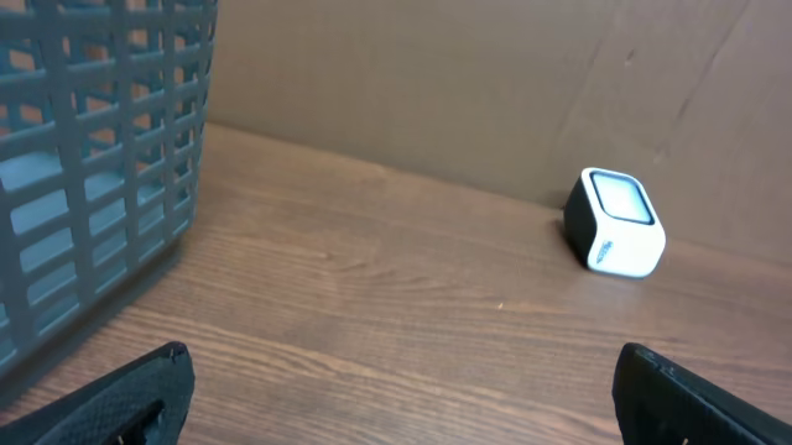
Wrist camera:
1. Break down the path from the hand to the grey plastic basket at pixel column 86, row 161 into its three gripper-frame parts. (in cm) Answer in a sentence.
Shift 15.3 cm to the left, 1.4 cm up and 11.8 cm forward.
2. Report fingertip-to-white barcode scanner range. (in cm) Tell me briefly.
Around 44.8 cm, I'd say.
